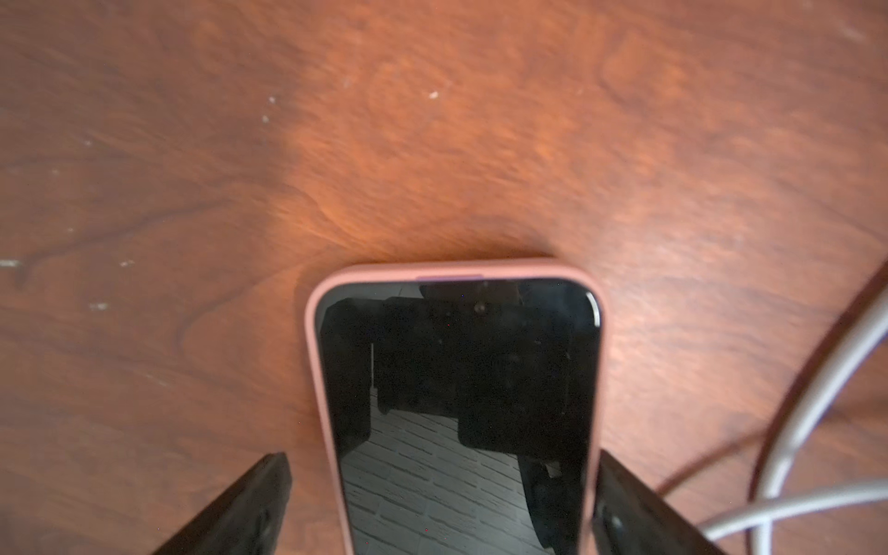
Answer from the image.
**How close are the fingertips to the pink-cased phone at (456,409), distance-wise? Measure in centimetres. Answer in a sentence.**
Measured at the fingertips, my distance to the pink-cased phone at (456,409) is 1.8 centimetres.

